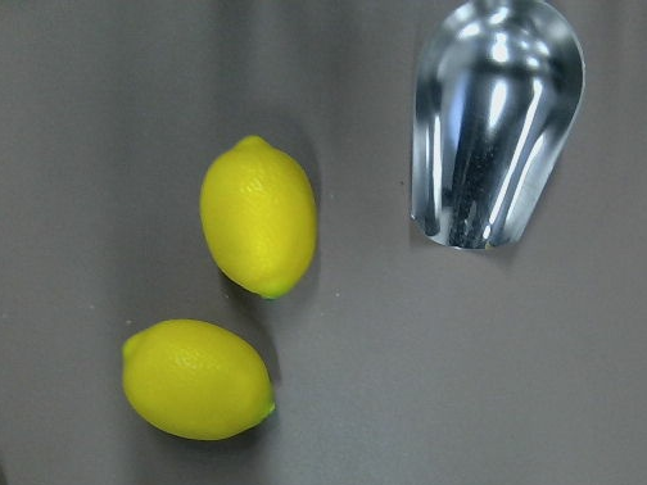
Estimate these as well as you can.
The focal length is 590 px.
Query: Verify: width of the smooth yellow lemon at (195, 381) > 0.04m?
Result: yes
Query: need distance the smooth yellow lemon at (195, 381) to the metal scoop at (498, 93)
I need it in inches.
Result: 9.5in
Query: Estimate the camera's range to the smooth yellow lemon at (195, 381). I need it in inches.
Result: 12.9in
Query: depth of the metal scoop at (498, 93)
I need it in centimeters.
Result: 35.3cm
